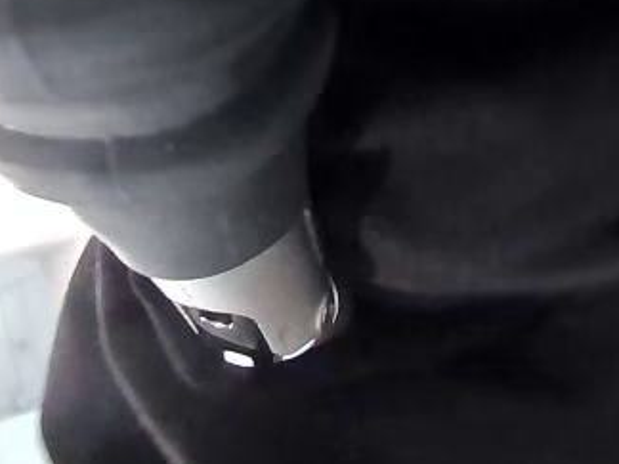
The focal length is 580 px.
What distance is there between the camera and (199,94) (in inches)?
2.63

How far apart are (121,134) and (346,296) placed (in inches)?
1.83

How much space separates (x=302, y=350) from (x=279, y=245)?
0.073 ft

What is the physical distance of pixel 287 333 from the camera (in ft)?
0.315

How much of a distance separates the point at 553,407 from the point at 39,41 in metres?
0.102

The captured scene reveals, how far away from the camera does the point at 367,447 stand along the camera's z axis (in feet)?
0.346

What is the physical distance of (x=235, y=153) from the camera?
73 mm

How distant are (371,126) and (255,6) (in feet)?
0.083

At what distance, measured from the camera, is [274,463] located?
0.104m

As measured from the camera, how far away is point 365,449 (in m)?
0.105

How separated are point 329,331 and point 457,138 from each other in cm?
4.3

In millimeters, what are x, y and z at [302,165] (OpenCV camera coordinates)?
(-1, -9, 80)

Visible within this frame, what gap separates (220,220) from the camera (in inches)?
3.20

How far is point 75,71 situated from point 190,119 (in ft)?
0.043

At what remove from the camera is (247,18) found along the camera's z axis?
0.202ft

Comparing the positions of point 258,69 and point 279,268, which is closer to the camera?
point 258,69

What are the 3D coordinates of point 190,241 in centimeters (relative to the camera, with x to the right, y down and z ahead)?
(-1.6, 0.1, 8.3)

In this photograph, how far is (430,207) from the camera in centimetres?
8.6

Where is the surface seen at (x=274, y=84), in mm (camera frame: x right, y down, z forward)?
(-4, -18, 70)
